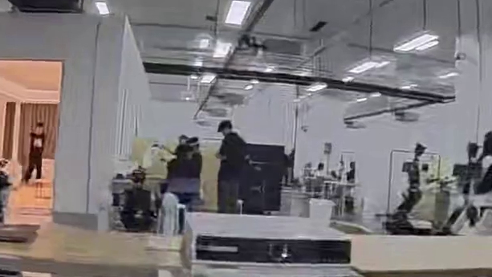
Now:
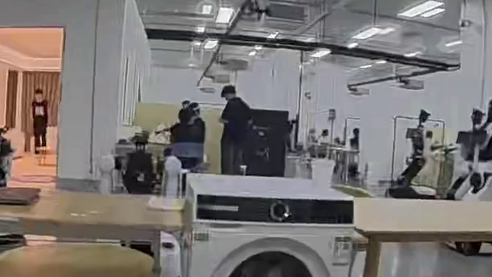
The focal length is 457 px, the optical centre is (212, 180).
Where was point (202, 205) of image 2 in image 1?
[201, 246]
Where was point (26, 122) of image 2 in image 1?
[23, 154]
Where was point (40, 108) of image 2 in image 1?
[38, 140]
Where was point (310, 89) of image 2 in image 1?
[306, 123]
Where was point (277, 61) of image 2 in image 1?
[273, 95]
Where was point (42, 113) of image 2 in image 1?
[39, 145]
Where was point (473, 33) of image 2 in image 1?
[468, 65]
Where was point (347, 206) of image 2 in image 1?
[345, 245]
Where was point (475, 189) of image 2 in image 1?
[471, 223]
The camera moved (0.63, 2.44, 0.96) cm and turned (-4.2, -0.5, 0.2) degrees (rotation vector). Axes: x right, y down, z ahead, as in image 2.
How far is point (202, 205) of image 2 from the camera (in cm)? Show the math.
Match in image 1: (201, 246)
Lens distortion: small
With the camera's turn undone = (201, 246) rotated by (4.2, 0.5, -0.2) degrees = (205, 212)
Parallax in y = 212 - 205 = 7 px, too small to triangulate
Estimated depth: about 152.8 cm
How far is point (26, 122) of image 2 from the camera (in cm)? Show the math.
Match in image 1: (23, 154)
Lens distortion: too large to triangulate
Estimated depth: about 629.2 cm
